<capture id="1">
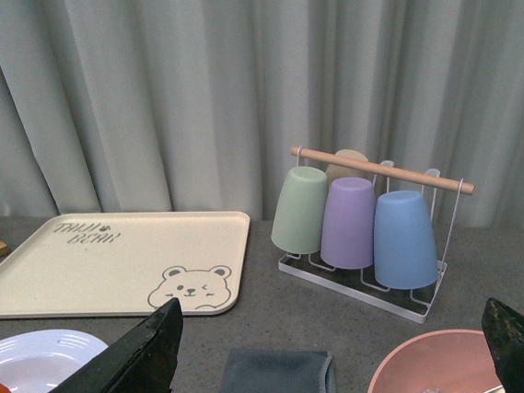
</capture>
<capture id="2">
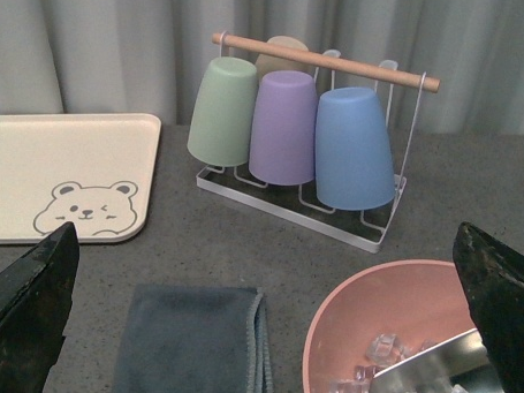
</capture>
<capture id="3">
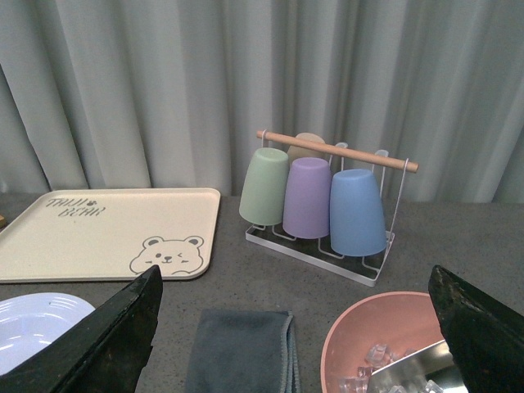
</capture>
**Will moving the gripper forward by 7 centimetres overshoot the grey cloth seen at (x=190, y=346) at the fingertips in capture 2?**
No.

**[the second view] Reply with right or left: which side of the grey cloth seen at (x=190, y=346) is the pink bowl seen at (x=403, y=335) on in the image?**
right

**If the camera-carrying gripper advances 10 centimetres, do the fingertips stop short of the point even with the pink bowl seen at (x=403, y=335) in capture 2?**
Yes.

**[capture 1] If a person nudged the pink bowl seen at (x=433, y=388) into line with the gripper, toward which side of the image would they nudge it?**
left

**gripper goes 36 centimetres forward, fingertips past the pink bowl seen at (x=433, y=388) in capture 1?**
Yes.

